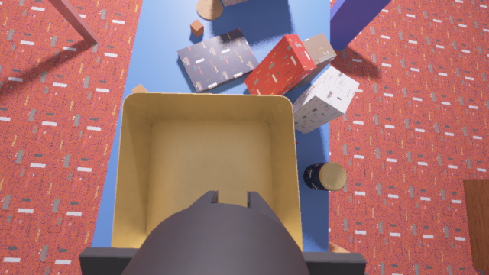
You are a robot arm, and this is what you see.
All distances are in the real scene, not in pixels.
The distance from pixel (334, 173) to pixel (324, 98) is 20 centimetres.
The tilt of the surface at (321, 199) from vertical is 90°.
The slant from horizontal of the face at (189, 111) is 90°.
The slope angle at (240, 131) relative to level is 0°.
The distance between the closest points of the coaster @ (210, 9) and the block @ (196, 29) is 3 centimetres.
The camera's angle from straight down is 13°.
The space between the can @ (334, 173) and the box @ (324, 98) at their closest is 9 centimetres.
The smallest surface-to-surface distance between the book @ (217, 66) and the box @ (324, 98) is 15 centimetres.
